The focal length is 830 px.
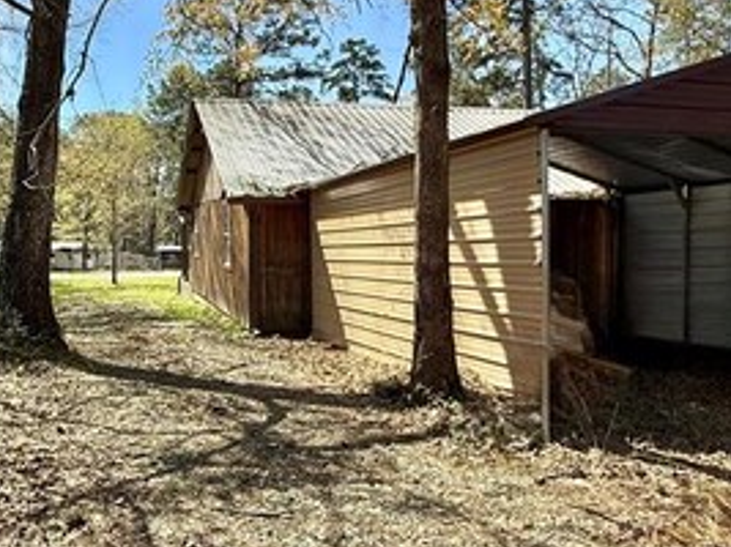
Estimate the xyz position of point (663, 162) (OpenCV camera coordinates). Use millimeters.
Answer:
(3851, -1466, 11457)

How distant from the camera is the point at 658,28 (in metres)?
27.7

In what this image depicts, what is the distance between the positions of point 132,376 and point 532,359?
4.24 meters

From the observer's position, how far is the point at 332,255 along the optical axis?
12.3 meters

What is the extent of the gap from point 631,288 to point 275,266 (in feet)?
19.2

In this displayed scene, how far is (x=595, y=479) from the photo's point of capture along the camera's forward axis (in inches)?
229

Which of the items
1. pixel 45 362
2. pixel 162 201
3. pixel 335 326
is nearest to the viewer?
pixel 45 362

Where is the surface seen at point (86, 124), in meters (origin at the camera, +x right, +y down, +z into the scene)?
(-12.57, -6.66, 35.55)

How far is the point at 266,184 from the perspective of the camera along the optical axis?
13971mm

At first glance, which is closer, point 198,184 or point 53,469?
point 53,469

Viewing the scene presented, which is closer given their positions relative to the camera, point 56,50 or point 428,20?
point 428,20

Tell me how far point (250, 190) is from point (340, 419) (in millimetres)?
7190

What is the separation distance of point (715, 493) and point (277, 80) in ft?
107

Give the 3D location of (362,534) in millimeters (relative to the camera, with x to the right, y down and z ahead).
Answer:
(-39, 1397, 4458)

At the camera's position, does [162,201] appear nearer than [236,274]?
No

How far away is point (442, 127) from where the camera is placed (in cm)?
759

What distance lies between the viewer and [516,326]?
7550 mm

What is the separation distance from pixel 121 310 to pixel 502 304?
465 inches

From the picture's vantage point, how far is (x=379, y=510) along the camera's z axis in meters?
4.89

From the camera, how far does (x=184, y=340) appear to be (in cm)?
1236

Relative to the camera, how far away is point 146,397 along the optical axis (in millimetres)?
7679

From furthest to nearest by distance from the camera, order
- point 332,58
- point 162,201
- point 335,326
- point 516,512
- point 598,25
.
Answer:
point 162,201
point 332,58
point 598,25
point 335,326
point 516,512

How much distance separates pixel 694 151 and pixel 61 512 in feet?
29.1
